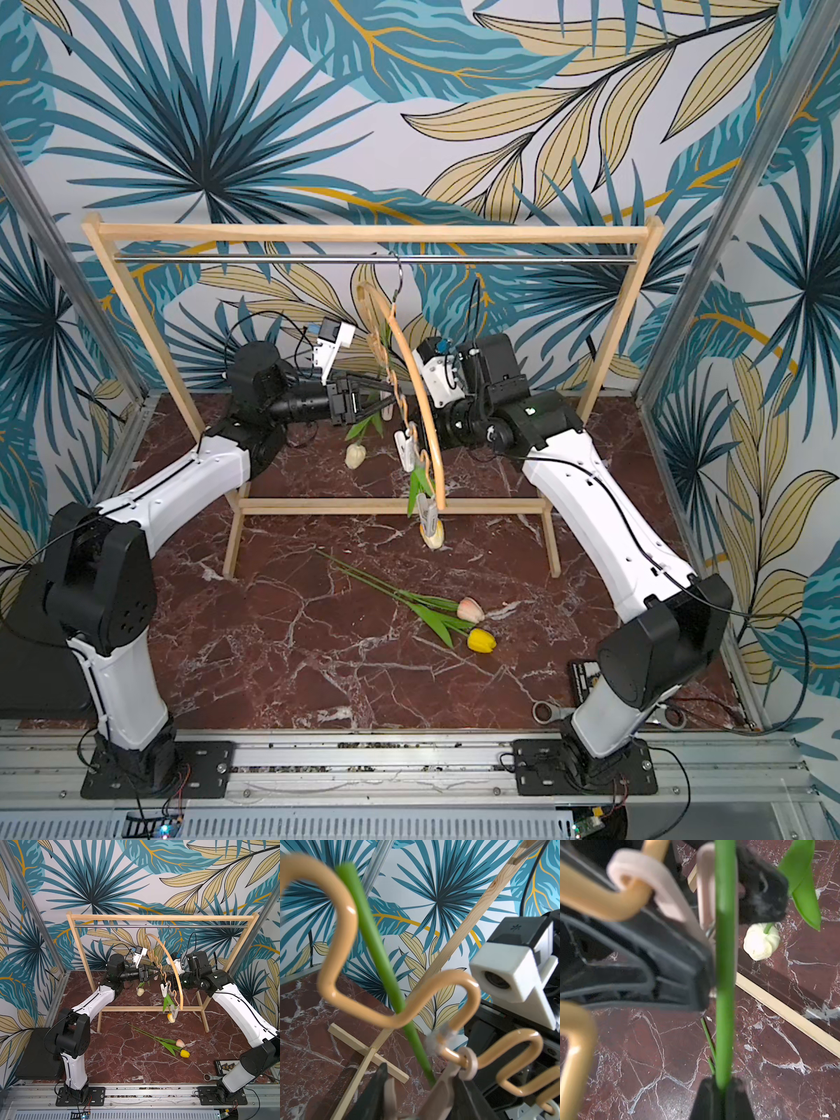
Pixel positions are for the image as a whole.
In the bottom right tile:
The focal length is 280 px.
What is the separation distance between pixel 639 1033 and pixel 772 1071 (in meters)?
0.231

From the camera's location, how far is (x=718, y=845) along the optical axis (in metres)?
0.061

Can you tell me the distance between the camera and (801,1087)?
367 mm

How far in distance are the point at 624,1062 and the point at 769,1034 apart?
0.251m

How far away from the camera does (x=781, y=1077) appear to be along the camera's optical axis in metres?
0.380

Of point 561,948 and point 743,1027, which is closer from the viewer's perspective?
point 561,948

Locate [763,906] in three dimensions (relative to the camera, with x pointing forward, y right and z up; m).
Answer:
(0.096, 0.023, 0.025)

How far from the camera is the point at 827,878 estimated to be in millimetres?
403

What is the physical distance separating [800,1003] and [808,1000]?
0.036 feet

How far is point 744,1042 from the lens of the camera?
41.3 cm

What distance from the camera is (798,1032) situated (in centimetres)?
38.2

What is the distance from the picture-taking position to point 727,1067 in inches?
3.46

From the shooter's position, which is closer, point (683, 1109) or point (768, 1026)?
point (768, 1026)

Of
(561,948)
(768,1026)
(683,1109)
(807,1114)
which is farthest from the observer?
(683,1109)

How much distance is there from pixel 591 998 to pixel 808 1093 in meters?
0.343

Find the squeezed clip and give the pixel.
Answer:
(705, 883)

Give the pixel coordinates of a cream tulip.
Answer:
(762,941)

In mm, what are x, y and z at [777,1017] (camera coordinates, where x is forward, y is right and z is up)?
(398, 110, -48)

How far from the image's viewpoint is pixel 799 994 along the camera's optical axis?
39.0cm
